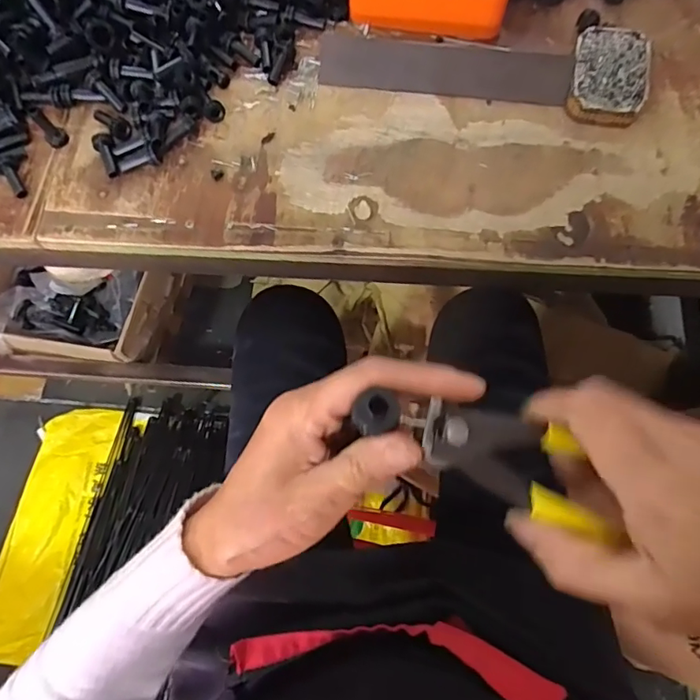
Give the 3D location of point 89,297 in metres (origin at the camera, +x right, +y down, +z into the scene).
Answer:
(-0.517, -0.104, 1.007)

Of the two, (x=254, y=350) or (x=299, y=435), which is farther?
(x=254, y=350)

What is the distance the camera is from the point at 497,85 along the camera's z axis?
0.447 meters

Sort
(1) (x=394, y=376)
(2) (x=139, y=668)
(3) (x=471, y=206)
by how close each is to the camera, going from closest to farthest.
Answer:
1. (1) (x=394, y=376)
2. (2) (x=139, y=668)
3. (3) (x=471, y=206)

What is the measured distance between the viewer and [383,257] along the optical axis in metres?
0.417

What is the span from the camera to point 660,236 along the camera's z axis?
0.398 metres

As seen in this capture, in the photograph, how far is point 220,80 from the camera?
18.09 inches

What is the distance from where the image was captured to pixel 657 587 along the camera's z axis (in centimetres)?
20.1

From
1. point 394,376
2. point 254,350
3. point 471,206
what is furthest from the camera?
point 254,350

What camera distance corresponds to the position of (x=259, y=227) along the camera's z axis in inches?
16.71

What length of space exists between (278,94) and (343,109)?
61 mm

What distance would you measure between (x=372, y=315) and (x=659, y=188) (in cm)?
74.5

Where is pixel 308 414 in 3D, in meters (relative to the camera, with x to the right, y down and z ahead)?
(-0.018, 0.028, 0.224)

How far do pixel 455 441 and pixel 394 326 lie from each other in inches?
34.24

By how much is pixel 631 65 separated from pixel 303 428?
1.397 feet

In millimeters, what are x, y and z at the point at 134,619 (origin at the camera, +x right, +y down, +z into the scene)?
(-109, 136, 256)

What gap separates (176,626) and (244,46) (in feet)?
1.563

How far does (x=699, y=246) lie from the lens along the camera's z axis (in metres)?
0.392

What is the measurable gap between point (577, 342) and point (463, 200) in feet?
2.370

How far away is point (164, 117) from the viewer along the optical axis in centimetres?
45.1

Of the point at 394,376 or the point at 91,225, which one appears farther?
the point at 91,225

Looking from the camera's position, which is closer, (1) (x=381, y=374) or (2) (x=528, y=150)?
(1) (x=381, y=374)

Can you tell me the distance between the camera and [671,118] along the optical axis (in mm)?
432
